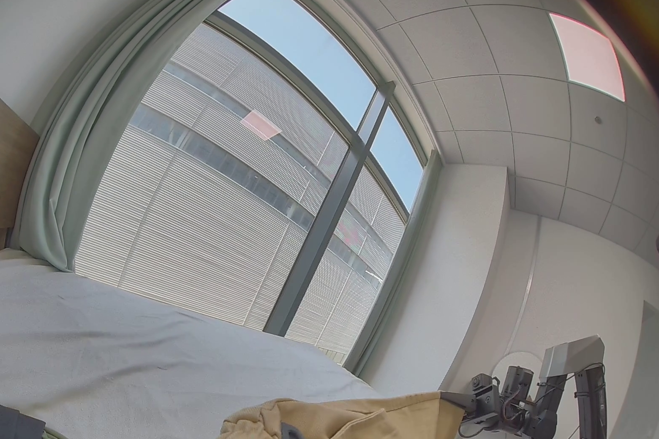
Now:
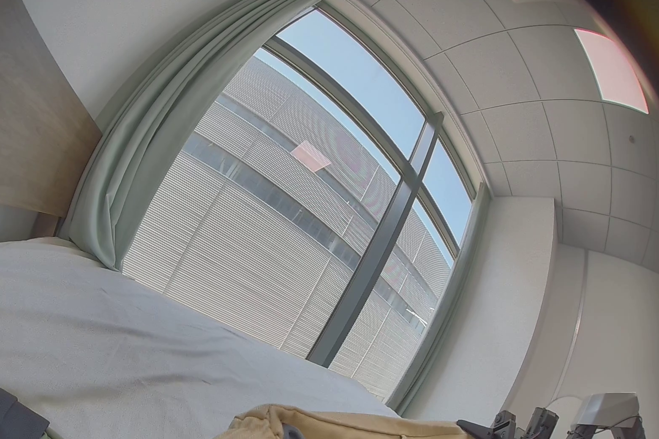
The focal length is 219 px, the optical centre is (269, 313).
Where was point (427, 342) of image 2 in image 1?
[379, 304]
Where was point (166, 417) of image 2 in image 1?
[130, 403]
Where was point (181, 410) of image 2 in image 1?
[141, 395]
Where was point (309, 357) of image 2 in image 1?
[267, 325]
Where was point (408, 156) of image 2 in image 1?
[356, 127]
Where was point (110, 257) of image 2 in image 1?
[61, 260]
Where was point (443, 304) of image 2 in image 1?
[393, 268]
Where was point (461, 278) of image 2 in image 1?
[412, 240]
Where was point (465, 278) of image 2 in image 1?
[415, 243]
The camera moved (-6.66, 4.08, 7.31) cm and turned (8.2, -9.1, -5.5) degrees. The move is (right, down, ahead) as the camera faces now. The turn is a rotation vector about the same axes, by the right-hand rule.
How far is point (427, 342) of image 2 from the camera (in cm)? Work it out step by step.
Match in image 1: (379, 304)
Lens distortion: too large to triangulate
Depth ≈ 166.9 cm
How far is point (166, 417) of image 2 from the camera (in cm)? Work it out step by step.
Match in image 1: (130, 403)
Lens distortion: too large to triangulate
Depth ≈ 27.5 cm
